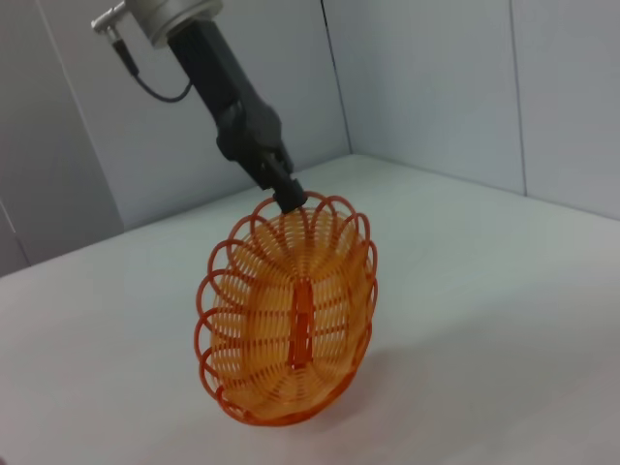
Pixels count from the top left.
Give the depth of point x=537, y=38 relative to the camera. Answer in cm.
That's 59.1 cm.
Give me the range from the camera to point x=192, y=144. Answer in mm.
About 903 mm from the camera.
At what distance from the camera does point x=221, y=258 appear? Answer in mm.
711 mm, roughly.
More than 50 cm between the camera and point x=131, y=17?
yes
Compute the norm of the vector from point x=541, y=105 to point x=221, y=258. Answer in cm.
Roughly 39.7 cm.
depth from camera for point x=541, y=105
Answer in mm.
That's 615 mm.
